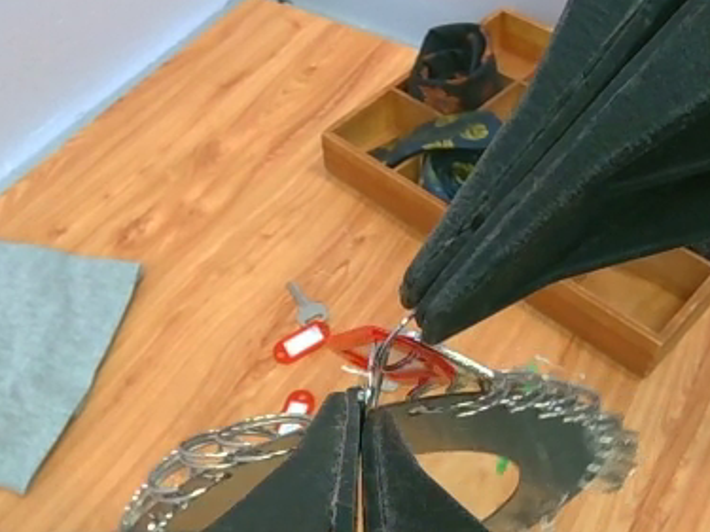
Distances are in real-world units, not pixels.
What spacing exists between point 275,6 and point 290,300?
17.47 inches

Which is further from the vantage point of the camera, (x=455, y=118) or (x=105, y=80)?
(x=105, y=80)

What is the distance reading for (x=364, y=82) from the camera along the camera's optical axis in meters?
0.799

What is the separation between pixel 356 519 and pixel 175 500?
3.26 inches

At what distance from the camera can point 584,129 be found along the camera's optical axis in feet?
0.372

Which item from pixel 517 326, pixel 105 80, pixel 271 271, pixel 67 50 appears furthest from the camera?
pixel 105 80

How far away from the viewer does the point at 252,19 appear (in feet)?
2.924

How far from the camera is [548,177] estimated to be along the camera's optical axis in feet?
0.379

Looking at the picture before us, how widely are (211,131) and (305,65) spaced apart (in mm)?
138

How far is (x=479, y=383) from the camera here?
15.4 centimetres

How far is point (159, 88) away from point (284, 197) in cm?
23.0

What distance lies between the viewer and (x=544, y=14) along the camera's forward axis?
77.9 cm

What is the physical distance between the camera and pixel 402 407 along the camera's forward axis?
0.489 ft

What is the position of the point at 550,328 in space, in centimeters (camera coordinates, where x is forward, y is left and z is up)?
(58.4, -15.5, -5.0)

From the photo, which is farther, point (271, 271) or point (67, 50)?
point (67, 50)

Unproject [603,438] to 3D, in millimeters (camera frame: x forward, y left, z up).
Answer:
(153, -52, -36)

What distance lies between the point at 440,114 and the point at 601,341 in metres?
0.255

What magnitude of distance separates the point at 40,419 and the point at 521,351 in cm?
36.9

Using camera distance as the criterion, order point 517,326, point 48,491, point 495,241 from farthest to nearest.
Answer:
point 517,326 → point 48,491 → point 495,241

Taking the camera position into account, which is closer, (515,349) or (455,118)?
(515,349)

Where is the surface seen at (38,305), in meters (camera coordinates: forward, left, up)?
(0.613, 0.262, -0.033)

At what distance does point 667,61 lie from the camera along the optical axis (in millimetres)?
106

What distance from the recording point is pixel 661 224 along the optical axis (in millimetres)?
143
